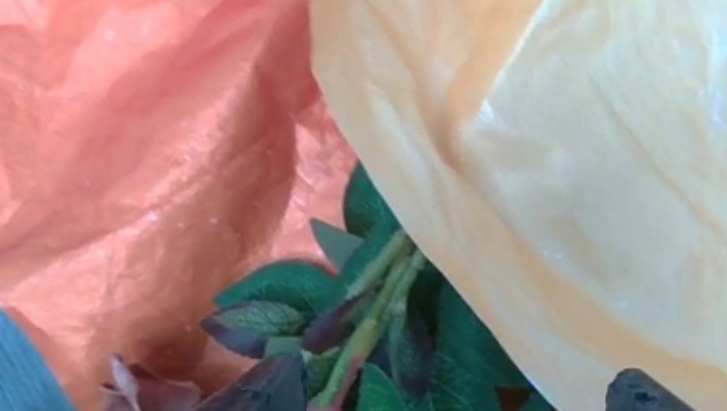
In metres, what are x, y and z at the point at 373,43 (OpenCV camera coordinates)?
(0.003, -0.037, 0.200)

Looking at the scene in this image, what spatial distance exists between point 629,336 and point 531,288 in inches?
1.16

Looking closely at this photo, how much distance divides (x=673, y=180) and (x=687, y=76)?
0.090 feet

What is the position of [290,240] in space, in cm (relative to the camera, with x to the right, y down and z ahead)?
(-2.3, 1.2, 27.2)

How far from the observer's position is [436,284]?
22.1cm

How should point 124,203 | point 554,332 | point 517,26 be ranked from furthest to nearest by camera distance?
point 124,203
point 517,26
point 554,332

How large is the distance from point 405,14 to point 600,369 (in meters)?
0.10

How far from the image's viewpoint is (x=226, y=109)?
0.848 ft

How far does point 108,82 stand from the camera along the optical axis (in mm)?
268

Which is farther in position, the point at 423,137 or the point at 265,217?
the point at 265,217

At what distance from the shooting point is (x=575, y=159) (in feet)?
0.68

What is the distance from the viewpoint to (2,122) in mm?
273

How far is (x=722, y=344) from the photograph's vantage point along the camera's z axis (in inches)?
7.83

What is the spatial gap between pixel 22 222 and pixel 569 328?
0.560 feet

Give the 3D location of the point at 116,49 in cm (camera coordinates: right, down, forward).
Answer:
(-7.4, -4.7, 26.9)

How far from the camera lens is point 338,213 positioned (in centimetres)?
26.8

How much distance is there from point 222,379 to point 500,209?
0.380 ft

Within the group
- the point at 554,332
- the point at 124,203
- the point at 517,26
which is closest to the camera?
the point at 554,332

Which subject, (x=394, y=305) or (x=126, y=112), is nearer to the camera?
(x=394, y=305)

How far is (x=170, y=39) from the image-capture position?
0.875 ft

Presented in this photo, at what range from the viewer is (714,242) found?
0.670 ft

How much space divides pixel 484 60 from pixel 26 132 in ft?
0.48

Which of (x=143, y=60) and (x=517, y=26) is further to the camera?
(x=143, y=60)
